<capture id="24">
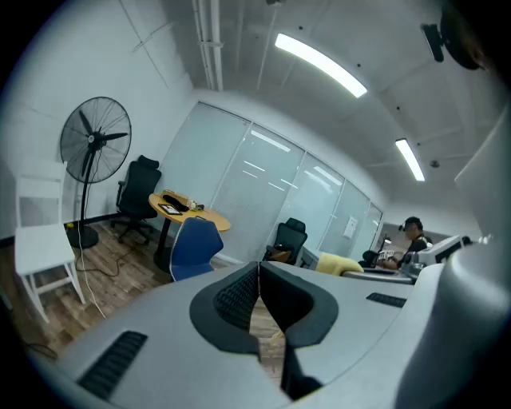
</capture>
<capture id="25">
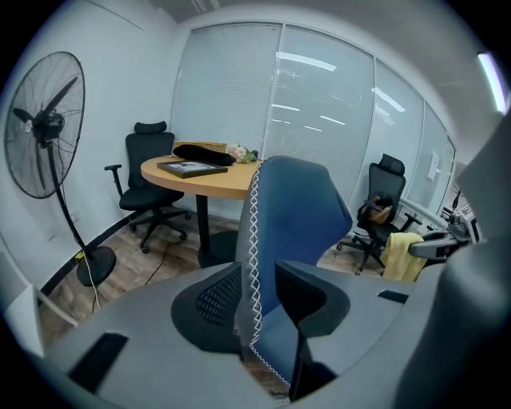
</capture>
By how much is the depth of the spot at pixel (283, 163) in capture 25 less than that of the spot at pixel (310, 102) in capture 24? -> 1.67 m
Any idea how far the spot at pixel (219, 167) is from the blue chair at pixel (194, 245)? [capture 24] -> 1.28 m
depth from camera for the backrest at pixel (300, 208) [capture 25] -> 0.21 m
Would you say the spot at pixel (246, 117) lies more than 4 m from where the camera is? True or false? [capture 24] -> false
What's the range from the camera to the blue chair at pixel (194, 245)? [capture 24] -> 0.83 m
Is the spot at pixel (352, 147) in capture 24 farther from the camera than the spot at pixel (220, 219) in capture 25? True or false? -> true
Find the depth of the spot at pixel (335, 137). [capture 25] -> 0.93 m
